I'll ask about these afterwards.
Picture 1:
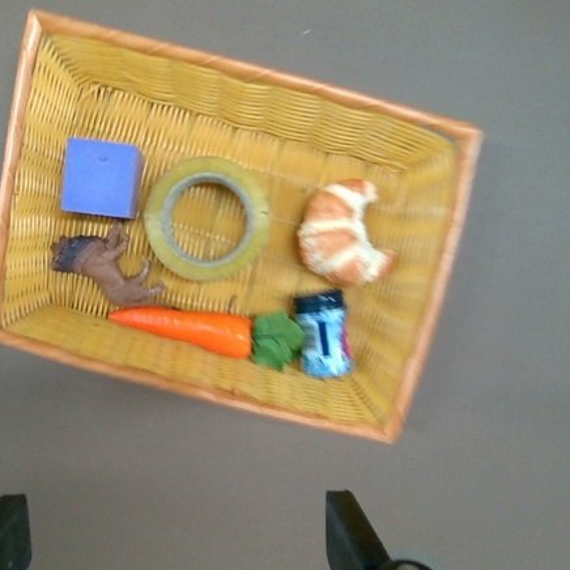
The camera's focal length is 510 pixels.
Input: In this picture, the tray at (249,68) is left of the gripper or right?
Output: right
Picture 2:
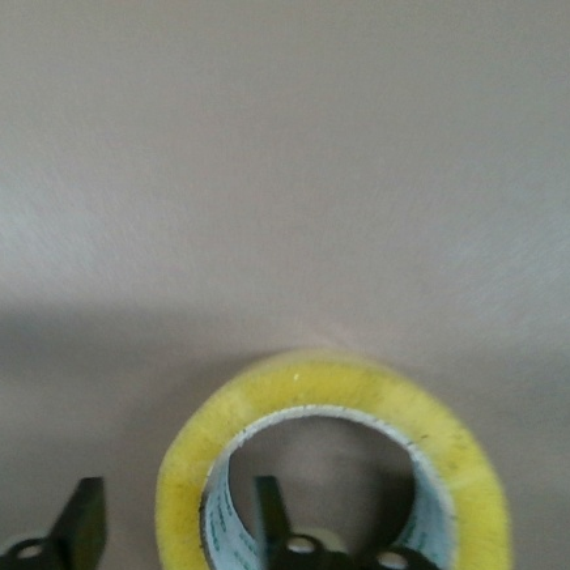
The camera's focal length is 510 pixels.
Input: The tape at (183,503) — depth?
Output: about 174mm
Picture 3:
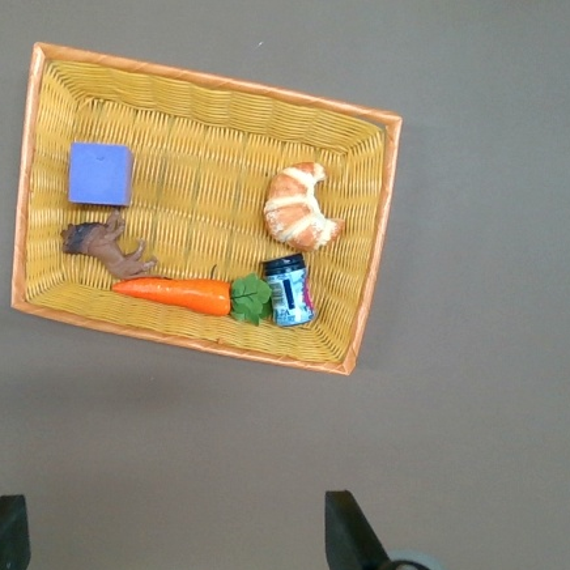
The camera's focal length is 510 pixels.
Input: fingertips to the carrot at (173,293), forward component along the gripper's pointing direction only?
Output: about 437mm
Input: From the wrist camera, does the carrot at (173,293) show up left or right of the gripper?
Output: left
